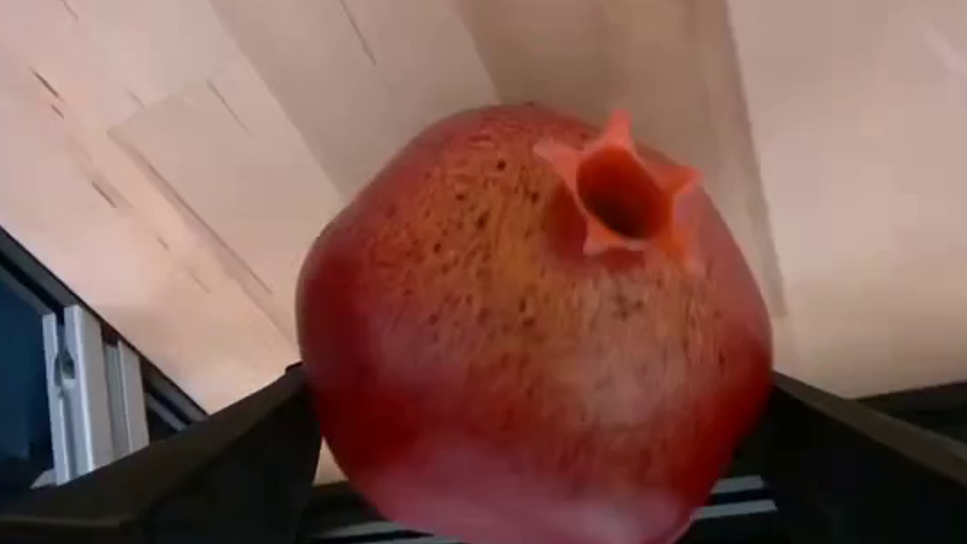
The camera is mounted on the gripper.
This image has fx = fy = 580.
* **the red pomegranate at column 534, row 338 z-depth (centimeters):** 7
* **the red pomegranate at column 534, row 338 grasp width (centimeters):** 6
